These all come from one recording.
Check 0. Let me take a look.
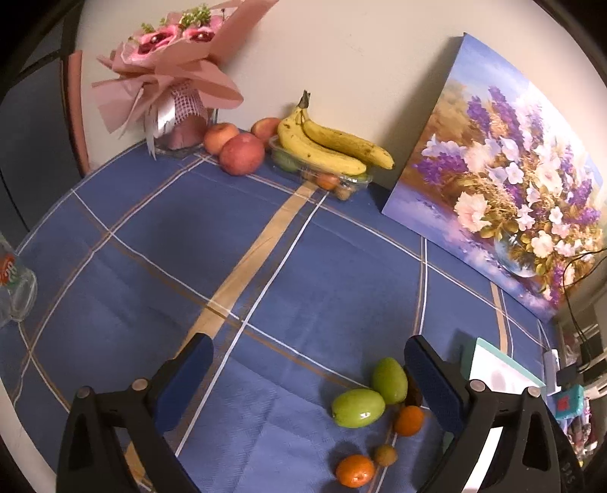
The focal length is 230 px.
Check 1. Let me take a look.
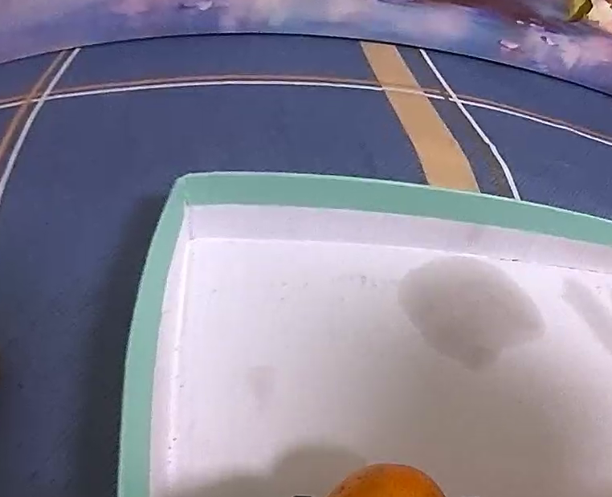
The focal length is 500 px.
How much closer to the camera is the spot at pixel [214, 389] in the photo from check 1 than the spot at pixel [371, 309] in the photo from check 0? 13 centimeters
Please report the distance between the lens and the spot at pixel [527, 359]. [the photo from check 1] Roughly 17 centimeters
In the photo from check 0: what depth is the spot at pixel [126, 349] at Roughly 17 centimeters
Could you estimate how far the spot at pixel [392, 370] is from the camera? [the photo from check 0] Roughly 20 centimeters
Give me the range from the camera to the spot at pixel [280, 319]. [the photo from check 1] Roughly 16 centimeters
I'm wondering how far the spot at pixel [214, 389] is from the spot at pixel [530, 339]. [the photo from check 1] Roughly 12 centimeters
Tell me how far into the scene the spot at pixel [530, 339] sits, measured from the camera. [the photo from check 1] Roughly 17 centimeters
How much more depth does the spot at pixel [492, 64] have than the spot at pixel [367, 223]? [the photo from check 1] Roughly 16 centimeters
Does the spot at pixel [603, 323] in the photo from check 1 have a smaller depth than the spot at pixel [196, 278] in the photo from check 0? Yes
